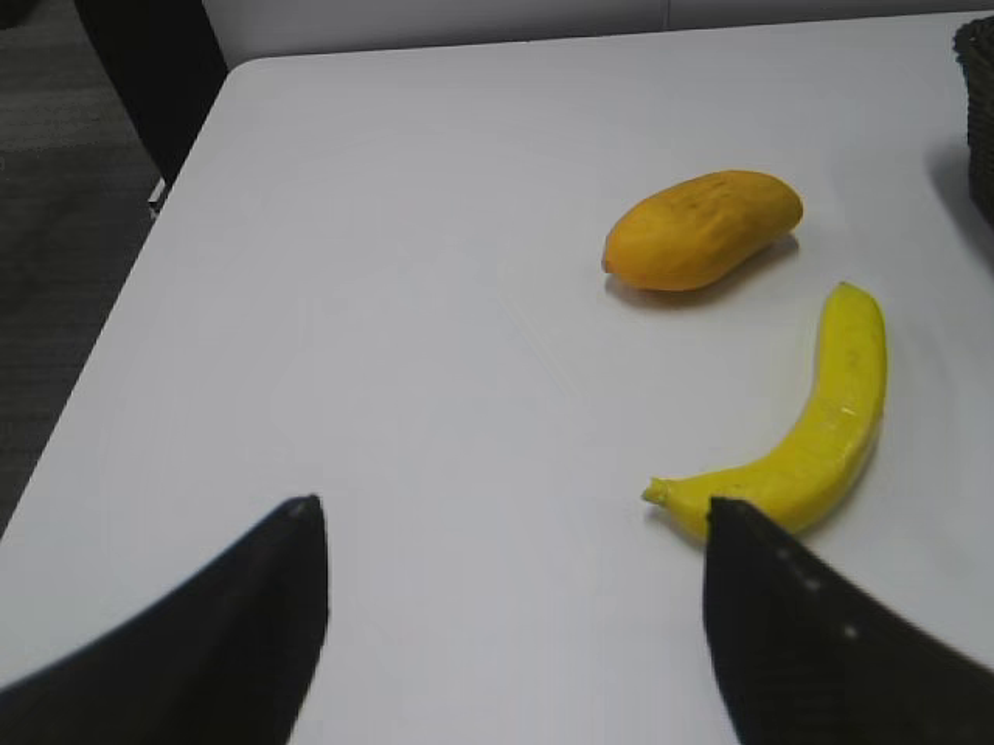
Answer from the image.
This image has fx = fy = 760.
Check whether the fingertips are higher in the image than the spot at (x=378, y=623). Yes.
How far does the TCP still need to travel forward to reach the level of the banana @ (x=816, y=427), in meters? Still 0.211 m.
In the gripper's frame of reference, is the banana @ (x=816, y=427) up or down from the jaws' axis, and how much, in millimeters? It's 86 mm down in the gripper's frame.
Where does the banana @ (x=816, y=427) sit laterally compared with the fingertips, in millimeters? 141 mm right or so.
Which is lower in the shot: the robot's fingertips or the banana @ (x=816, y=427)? The robot's fingertips are lower in the shot.
